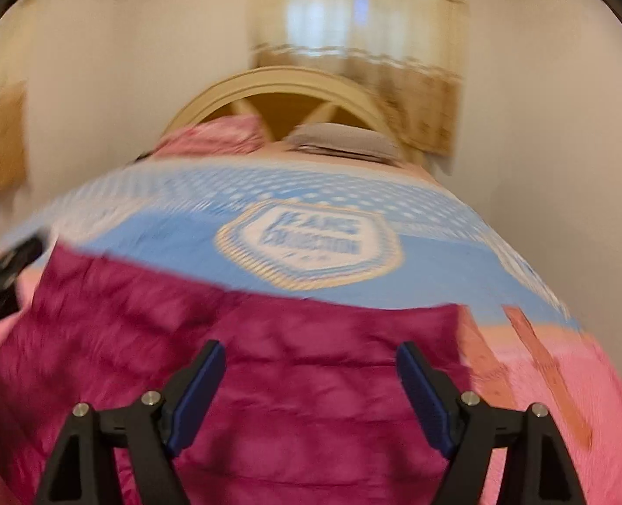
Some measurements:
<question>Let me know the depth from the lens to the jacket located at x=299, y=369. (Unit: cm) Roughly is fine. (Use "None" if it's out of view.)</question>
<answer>about 20 cm</answer>
